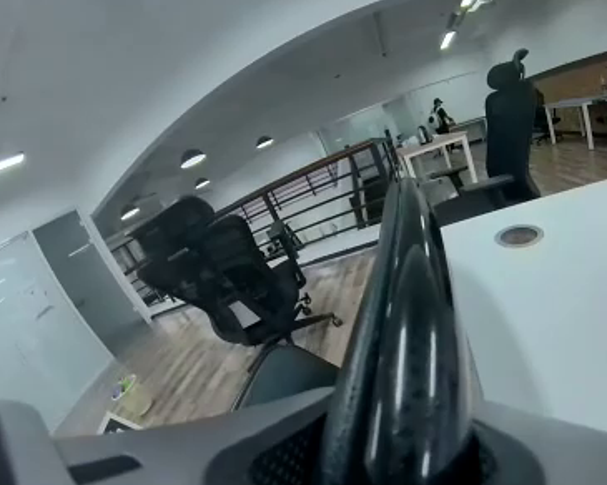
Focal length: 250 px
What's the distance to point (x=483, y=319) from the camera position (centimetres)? About 20 centimeters from the camera.
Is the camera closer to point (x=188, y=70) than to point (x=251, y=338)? Nope
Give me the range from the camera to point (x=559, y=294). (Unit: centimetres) Maybe 17 centimeters.
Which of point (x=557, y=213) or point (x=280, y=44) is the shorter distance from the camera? Point (x=557, y=213) is closest.
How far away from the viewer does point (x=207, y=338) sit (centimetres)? About 256 centimeters from the camera.
